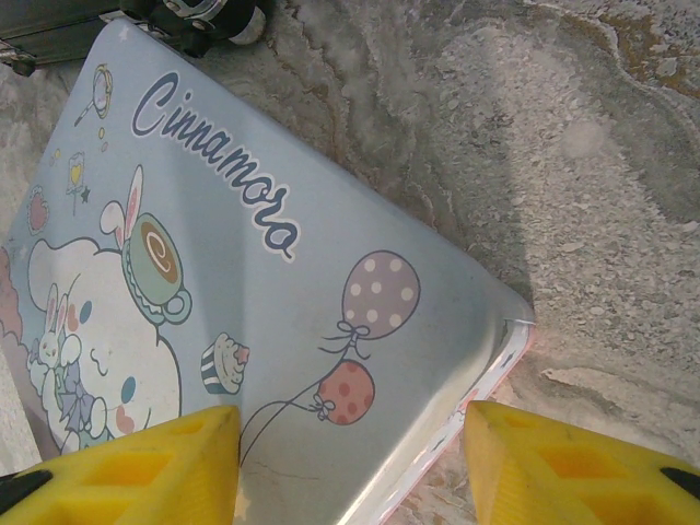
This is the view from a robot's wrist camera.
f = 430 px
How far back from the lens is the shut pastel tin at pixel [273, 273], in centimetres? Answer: 10.2
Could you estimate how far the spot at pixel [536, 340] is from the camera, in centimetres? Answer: 13.4
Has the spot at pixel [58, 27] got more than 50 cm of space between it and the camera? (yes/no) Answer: no
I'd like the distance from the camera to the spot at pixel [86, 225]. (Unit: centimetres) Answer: 14.5
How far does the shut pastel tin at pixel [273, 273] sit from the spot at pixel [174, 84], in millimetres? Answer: 75
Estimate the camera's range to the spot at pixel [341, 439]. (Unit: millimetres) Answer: 86
